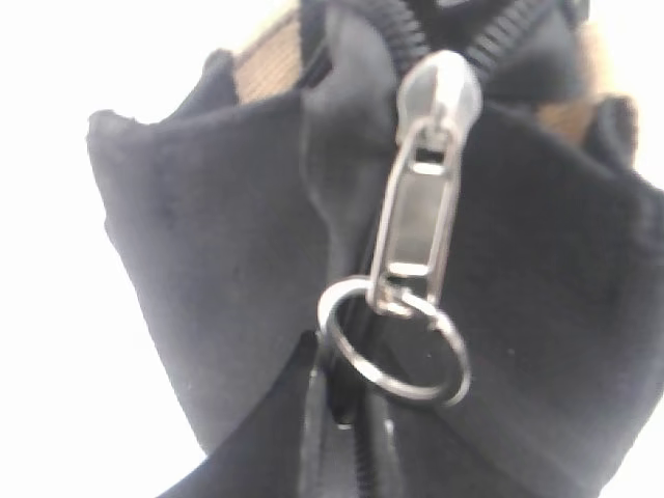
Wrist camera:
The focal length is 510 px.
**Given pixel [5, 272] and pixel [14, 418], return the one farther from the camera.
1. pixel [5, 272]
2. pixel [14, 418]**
1

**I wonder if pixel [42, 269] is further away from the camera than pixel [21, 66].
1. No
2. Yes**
1

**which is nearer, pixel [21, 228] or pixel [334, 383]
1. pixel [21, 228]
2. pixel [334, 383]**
2

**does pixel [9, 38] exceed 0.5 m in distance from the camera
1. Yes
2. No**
2

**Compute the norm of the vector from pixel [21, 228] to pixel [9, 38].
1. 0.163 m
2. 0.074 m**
1

